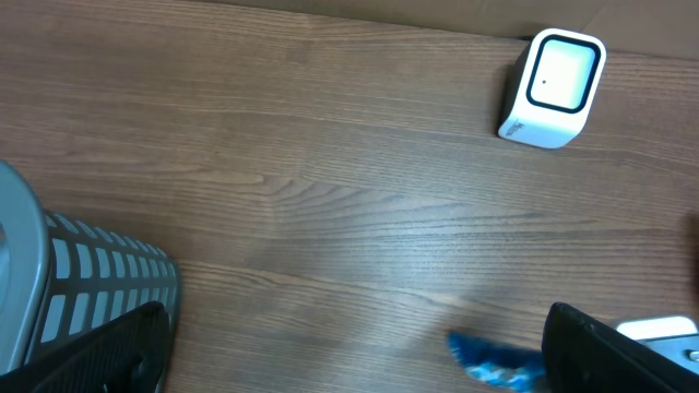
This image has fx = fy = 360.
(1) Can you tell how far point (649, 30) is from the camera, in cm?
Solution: 46.5 centimetres
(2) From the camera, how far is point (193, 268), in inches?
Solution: 17.7 inches
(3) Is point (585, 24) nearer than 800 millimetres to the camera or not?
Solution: Yes
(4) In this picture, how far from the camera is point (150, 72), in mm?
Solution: 503 millimetres
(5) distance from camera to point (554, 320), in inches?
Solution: 3.4 inches
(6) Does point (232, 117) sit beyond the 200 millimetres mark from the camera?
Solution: Yes
